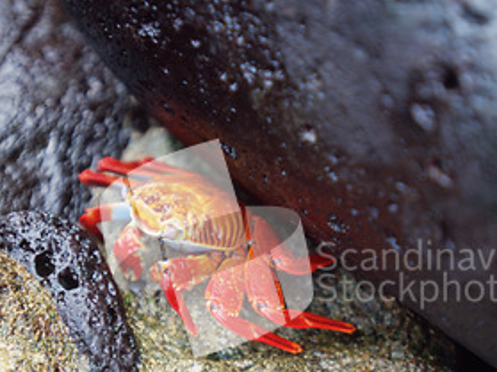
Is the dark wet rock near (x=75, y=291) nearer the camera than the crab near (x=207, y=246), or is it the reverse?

dark wet rock

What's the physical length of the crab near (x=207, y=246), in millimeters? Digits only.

182

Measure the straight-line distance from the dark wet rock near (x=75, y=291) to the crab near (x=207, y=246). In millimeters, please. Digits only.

123

